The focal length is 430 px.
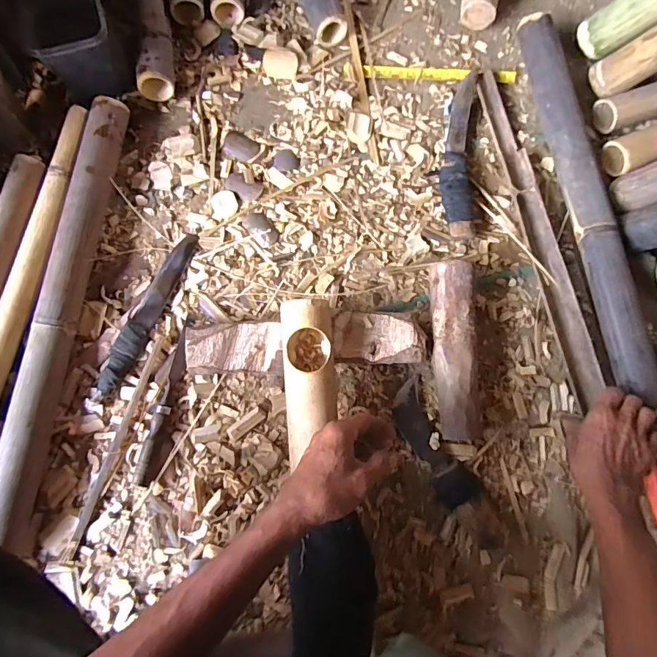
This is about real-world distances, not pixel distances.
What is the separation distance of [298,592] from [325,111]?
68.1cm

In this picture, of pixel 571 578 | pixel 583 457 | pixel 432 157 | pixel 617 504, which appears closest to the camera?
pixel 617 504

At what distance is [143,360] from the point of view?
62.5cm

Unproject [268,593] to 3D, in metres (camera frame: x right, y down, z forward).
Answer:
(-0.082, 0.355, 0.600)

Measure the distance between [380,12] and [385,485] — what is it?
788mm

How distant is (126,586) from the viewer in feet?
1.943

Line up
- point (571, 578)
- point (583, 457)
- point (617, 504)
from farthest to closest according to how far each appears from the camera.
point (571, 578), point (583, 457), point (617, 504)

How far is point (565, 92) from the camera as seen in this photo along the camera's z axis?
66.6 cm

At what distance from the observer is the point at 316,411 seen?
0.539 meters

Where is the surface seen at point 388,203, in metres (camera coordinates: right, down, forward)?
(0.096, -0.202, 0.689)

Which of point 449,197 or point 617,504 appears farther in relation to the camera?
point 449,197

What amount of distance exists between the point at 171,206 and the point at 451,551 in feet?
2.137

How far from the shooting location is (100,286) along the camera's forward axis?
0.648 metres

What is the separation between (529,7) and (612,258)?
0.481 metres

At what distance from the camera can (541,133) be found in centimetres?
70.5

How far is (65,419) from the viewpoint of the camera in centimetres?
61.9

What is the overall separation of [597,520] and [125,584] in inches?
23.36

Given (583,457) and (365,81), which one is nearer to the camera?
(583,457)

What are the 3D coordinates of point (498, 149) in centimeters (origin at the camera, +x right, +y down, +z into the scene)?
(27.9, -29.3, 69.9)

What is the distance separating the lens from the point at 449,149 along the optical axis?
0.691 meters

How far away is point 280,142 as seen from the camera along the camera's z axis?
0.697 m

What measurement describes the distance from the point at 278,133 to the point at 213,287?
0.909 feet

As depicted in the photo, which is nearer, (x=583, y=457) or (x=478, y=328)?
(x=583, y=457)
